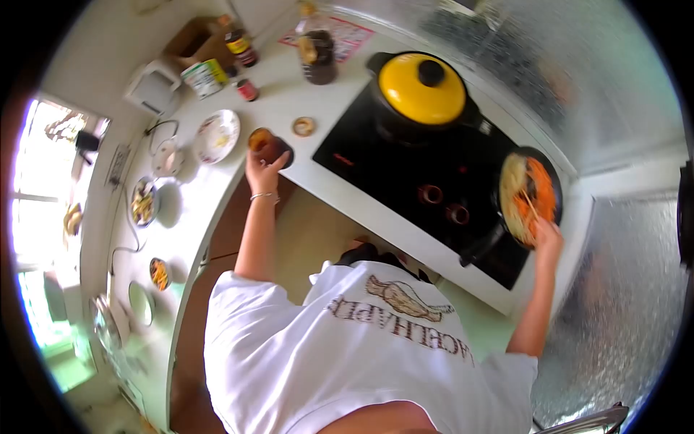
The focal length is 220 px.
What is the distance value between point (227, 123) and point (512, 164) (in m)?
0.785

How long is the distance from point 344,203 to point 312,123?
237 mm

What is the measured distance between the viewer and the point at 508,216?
47.1cm

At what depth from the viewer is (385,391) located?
0.159 metres

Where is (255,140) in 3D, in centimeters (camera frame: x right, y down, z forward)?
(-19.5, -14.7, 37.4)

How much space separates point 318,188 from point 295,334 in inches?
15.82

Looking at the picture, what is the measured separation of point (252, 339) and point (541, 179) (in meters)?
0.733

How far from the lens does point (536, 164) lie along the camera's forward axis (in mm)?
468

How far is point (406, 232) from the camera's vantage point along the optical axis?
1.829ft

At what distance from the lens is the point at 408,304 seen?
0.324 meters

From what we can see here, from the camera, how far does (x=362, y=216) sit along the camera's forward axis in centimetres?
55.4

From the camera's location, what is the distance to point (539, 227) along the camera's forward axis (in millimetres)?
336

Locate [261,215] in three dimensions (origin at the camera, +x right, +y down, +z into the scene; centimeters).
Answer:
(-17.7, -0.2, 38.3)

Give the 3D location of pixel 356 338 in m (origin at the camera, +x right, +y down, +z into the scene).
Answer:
(-0.001, 0.131, 0.217)

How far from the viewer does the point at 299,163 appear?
550 mm

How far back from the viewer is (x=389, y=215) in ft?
1.822

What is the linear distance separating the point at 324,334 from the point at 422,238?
0.410 m

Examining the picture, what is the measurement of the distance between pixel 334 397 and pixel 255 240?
298 mm
